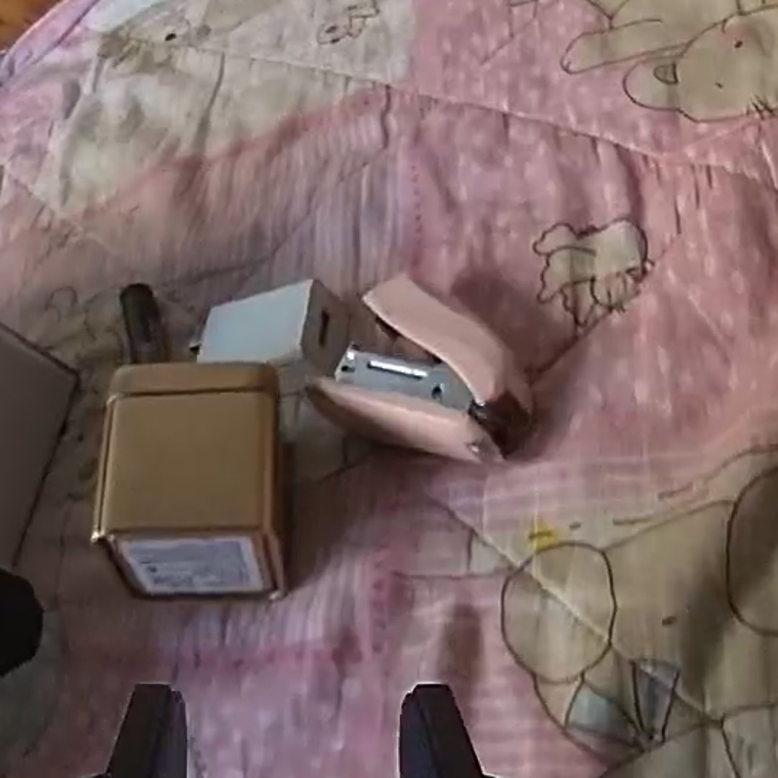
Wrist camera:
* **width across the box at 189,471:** 4.7 centimeters
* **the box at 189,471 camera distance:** 22.6 centimeters
